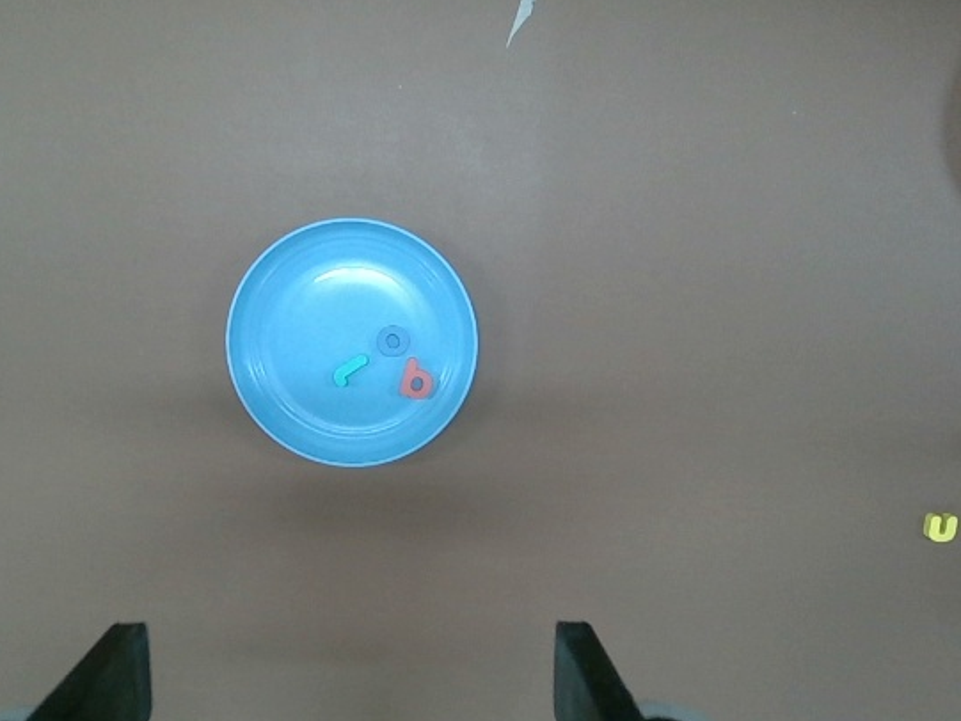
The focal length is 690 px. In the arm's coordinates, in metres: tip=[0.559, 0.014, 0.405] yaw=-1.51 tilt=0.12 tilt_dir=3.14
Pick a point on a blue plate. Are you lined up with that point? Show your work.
Blue plate: at (350, 324)
Where the gripper would land: (388, 353)
Gap right in the image ≈ -0.030 m
Gap up in the image ≈ 0.025 m
Image right, in the arm's axes = (cos(yaw), sin(yaw)) = (cos(-1.51), sin(-1.51)) = (0.061, -0.998)
Image up, in the arm's axes = (-sin(yaw), cos(yaw)) = (0.998, 0.061)
Move = gap right × image right + gap up × image up = -0.030 × (0.061, -0.998) + 0.025 × (0.998, 0.061) = (0.023, 0.031) m
Target = tip + move = (0.559, 0.014) + (0.023, 0.031) = (0.582, 0.045) m
Distance to move = √(0.023² + 0.031²) = 0.039 m
Lined up (within 0.02 m)? 0.039 ≥ 0.02, so no
